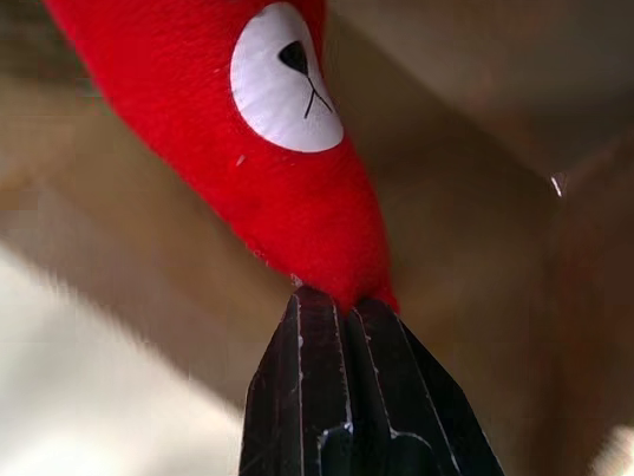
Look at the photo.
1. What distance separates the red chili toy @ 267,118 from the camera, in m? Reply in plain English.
The red chili toy @ 267,118 is at a depth of 0.079m.
